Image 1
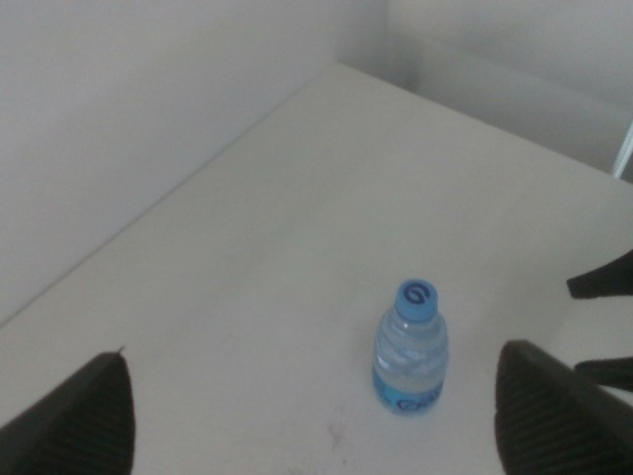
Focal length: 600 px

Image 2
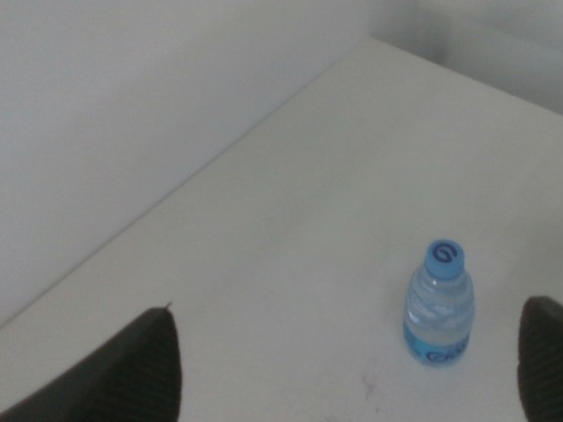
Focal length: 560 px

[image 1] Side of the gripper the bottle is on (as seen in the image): right
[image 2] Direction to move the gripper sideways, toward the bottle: right.
